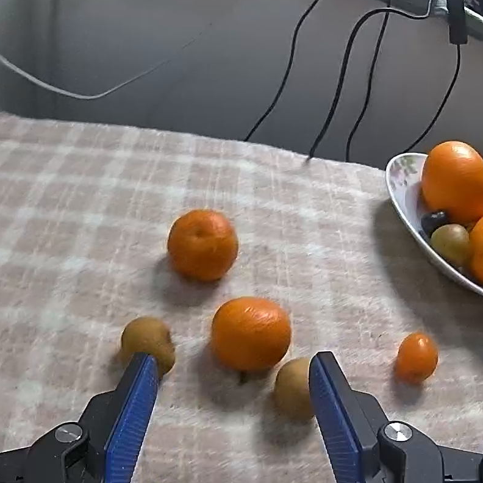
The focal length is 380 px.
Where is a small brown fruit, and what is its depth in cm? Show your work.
Pixel: (147, 333)
Edges: (122, 334), (174, 352)
Apparent size = √((174 − 122)² + (352 − 334)²) = 55 px
Actual size ≈ 2.4 cm
Depth = focal length × actual size ÷ apparent size = 380 × 2.4 ÷ 55 = 16.6 cm
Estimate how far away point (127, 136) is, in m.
0.289
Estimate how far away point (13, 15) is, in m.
0.286
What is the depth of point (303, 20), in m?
0.330
